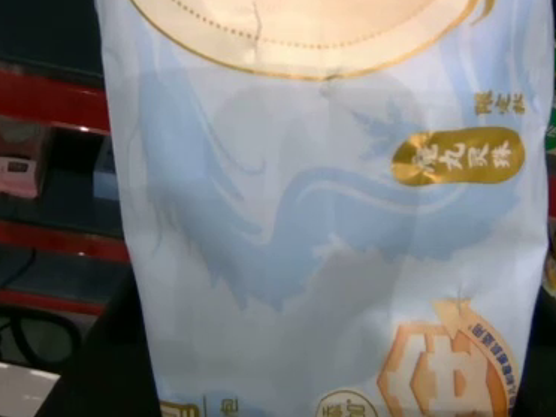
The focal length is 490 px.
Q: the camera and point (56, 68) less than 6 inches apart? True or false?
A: false
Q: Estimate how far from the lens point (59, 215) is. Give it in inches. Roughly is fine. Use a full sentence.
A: From the viewpoint of this photo, point (59, 215) is 29 inches away.
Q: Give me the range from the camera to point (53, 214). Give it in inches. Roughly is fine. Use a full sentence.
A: The estimated depth of point (53, 214) from the camera is 29 inches.
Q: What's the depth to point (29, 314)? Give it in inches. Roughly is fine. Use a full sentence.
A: In this image, the depth of point (29, 314) is roughly 45 inches.
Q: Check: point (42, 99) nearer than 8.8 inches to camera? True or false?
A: false
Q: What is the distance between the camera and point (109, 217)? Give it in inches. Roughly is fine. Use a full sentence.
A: Along the camera's viewing axis, point (109, 217) is 29 inches out.
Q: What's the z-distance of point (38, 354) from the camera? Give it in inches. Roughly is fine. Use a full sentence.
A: From the lens, point (38, 354) is about 45 inches away.
